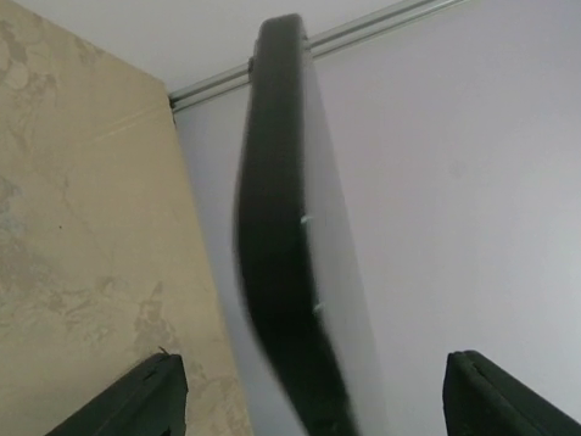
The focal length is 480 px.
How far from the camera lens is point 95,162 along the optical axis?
600 millimetres

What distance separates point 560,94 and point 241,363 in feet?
2.281

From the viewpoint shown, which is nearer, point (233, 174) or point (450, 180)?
point (450, 180)

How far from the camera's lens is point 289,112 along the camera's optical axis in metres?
0.063

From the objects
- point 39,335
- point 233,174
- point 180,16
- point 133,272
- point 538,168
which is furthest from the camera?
point 233,174

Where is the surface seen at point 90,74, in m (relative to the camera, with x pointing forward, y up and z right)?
(0.643, 0.193, -0.268)

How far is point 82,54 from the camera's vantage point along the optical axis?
638 mm

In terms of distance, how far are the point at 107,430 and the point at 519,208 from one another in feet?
2.571

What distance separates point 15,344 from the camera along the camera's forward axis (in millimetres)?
423

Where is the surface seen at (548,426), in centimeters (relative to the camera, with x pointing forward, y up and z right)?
(6.0, -2.7, 3.3)

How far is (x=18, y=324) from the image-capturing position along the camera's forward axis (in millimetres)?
433

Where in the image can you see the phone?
(294, 256)

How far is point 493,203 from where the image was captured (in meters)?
0.754

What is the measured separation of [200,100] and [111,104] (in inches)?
9.54

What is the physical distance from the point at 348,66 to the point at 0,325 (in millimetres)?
644

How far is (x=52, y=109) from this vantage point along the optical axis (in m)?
0.555

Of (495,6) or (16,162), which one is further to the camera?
(495,6)

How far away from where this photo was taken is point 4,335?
41.7 centimetres
